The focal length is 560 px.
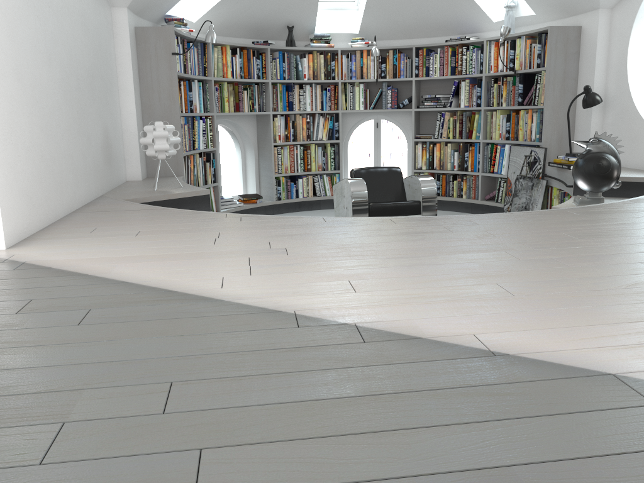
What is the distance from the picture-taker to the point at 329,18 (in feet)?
23.4

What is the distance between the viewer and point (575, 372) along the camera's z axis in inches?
47.7

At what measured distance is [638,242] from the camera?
7.72ft

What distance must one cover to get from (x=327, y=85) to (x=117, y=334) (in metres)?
6.25

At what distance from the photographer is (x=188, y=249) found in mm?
2403

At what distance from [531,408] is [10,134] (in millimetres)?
2506

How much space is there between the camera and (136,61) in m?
5.06

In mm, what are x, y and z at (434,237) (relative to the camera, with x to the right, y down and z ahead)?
(509, 57, 2529)

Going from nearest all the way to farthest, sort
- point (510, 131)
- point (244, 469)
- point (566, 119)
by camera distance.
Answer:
point (244, 469)
point (566, 119)
point (510, 131)

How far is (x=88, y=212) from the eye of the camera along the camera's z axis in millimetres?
3379

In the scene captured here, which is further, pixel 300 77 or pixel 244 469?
pixel 300 77

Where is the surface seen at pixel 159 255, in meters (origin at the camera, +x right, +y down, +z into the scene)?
(-0.68, 0.13, 2.32)

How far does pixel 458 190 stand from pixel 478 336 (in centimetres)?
576

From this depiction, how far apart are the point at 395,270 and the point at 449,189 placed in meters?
5.27

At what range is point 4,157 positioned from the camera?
8.21ft

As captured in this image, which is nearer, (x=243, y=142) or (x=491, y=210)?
(x=491, y=210)

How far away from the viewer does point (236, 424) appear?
1037 millimetres

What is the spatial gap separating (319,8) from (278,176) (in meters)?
2.19

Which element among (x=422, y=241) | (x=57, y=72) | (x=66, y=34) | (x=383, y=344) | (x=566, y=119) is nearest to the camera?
(x=383, y=344)

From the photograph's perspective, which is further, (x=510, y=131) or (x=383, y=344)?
(x=510, y=131)

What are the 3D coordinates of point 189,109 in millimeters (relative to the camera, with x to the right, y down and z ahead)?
(-1355, -1177, 5704)

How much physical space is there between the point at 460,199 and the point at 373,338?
18.9 ft

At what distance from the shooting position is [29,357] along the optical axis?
1349 mm
